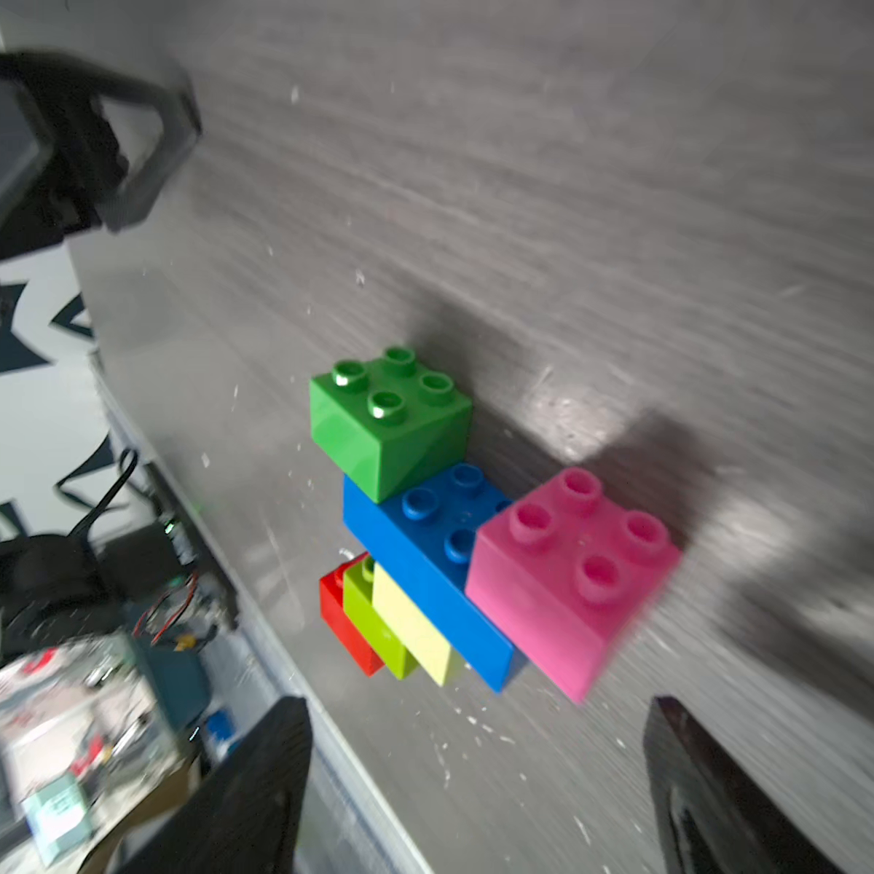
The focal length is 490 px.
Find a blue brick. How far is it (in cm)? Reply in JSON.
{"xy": [414, 529], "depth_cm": 12.3}
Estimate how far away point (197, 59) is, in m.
0.184
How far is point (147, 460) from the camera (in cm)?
58.7
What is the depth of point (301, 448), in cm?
23.6
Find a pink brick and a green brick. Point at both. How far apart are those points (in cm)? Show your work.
Pink brick: pixel (574, 559), depth ≈ 9.7 cm
Green brick: pixel (390, 411), depth ≈ 12.1 cm
Offset in the image plane ≈ 5.1 cm
Depth offset = 12.1 − 9.7 = 2.4 cm
Total distance = √(offset in the image plane² + depth offset²) = √(5.1² + 2.4²) = 5.6 cm
